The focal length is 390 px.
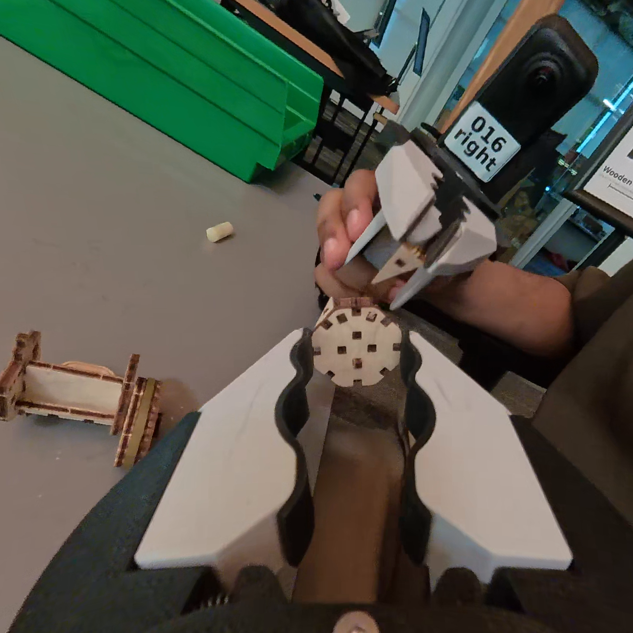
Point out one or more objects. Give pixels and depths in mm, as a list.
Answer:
- grey table (96, 203): 289 mm
- small peg (219, 232): 319 mm
- green bin (137, 30): 390 mm

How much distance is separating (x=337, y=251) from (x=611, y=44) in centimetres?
661.2

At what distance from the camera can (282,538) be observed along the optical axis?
65mm

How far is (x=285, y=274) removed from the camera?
333mm

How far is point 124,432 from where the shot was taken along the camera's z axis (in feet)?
0.455

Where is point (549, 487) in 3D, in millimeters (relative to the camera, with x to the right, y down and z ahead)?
(44, 33, 66)

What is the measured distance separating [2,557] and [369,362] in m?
0.127

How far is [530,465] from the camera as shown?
0.071 m

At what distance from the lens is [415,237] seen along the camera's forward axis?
0.167 m

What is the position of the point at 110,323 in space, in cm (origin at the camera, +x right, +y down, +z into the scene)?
(-10.1, 0.6, 21.2)

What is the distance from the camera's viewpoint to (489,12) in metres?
4.711

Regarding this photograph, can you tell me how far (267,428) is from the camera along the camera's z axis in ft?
0.286

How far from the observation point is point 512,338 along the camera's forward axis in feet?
1.232
